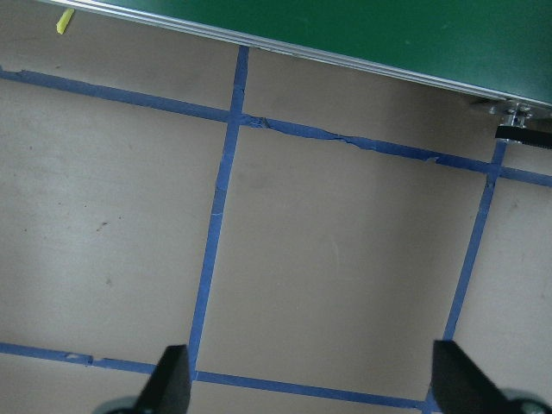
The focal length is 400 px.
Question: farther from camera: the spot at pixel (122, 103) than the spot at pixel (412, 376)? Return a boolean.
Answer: False

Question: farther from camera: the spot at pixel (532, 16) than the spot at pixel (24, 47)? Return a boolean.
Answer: False

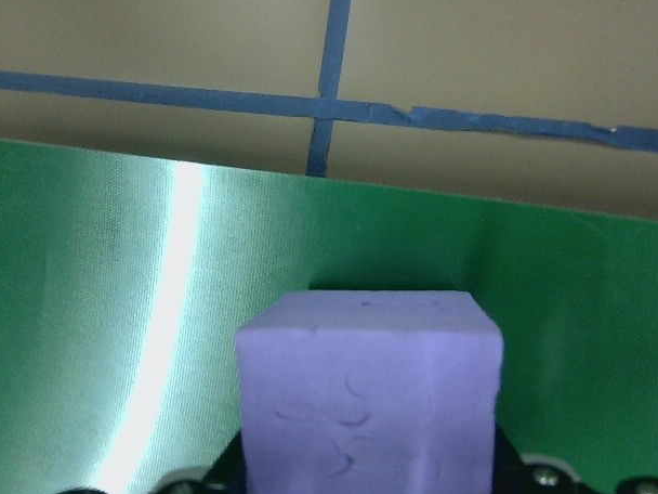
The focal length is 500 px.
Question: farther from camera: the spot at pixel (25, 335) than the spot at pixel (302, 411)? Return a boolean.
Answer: True

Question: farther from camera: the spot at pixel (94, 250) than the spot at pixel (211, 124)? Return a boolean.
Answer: False

